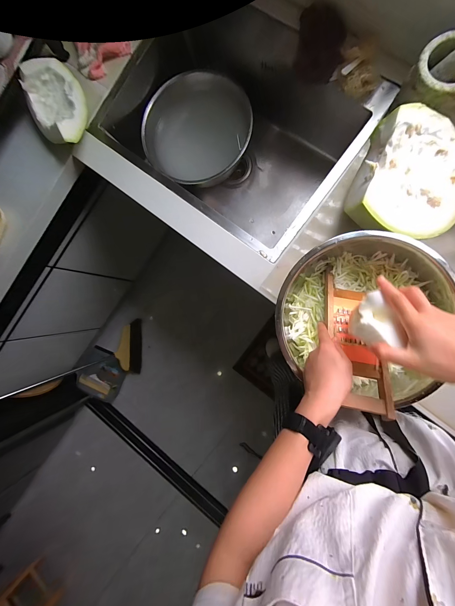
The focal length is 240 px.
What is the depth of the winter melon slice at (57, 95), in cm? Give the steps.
Opposite edges: (43, 57), (73, 144)
True size ≈ 22.3 cm
Apparent size = sqrt((73 - 43)^2 + (144 - 57)^2) = 92 px
Distance = focal length * true size / apparent size = 240 * 22.3 / 92 = 58.2 cm
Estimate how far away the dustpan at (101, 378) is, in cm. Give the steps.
Opposite edges: (112, 353), (93, 397)
True size ≈ 28.5 cm
Apparent size = sqrt((112 - 93)^2 + (397 - 353)^2) = 48 px
Distance = focal length * true size / apparent size = 240 * 28.5 / 48 = 142.5 cm
